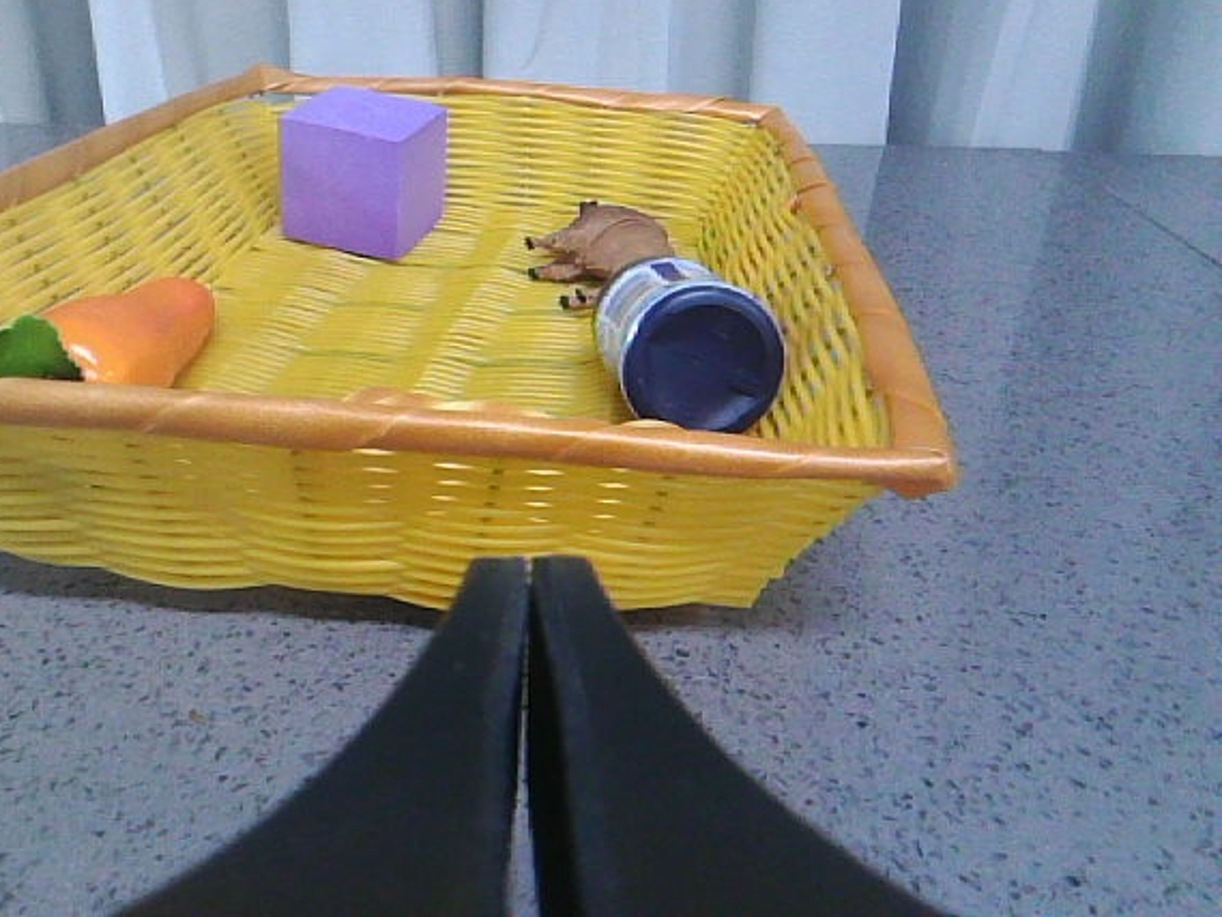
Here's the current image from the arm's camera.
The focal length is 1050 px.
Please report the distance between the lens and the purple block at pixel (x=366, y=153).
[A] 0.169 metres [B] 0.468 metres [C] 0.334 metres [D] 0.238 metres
[B]
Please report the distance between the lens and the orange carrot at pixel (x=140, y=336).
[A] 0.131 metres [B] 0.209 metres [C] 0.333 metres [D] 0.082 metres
[C]
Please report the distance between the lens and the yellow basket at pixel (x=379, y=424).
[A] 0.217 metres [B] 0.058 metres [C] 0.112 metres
[A]
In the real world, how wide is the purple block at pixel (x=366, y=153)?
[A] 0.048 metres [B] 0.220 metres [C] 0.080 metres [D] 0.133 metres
[C]
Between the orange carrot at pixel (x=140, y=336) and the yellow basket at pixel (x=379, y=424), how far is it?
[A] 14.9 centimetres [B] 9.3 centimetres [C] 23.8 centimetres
[A]
